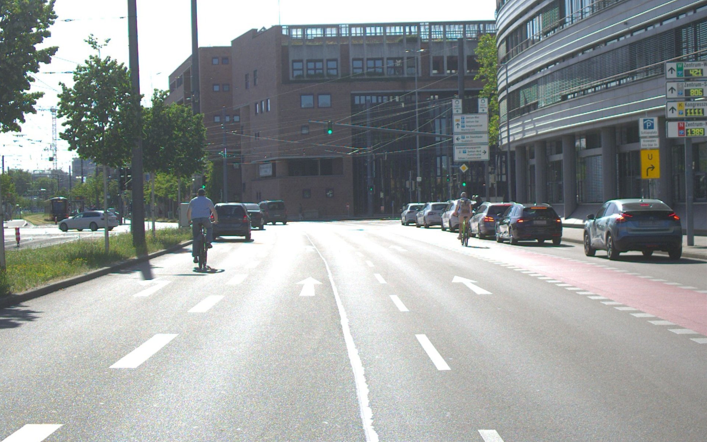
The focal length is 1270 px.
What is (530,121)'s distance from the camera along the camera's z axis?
78.6 m

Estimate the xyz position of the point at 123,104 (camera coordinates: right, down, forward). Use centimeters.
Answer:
(-635, -319, 3500)

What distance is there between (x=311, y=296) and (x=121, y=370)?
8540 mm

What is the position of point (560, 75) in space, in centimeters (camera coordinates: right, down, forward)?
(990, -689, 6052)

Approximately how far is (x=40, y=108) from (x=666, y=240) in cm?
1529

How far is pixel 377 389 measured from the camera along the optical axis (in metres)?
10.3

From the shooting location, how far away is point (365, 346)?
44.3 feet

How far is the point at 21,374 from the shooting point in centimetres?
1129

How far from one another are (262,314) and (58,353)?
4.69 m

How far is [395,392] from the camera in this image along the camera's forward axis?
1034cm

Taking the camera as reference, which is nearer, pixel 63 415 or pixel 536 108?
pixel 63 415

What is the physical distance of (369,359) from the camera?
12.4 meters

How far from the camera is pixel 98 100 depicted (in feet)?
114

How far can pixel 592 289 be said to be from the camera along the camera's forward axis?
21.1 metres

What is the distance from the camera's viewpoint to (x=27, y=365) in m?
11.8

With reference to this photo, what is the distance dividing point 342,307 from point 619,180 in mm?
37314

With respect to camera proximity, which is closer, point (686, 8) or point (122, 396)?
point (122, 396)

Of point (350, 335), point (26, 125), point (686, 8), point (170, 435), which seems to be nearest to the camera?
point (170, 435)

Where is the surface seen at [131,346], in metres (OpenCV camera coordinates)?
(-2.36, 1.32, 13.41)

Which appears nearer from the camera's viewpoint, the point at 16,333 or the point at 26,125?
the point at 16,333

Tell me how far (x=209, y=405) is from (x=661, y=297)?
36.6ft

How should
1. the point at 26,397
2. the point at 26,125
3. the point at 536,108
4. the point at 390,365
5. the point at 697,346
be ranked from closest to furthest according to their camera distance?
the point at 26,397 < the point at 390,365 < the point at 697,346 < the point at 26,125 < the point at 536,108

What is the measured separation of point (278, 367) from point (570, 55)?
160 feet
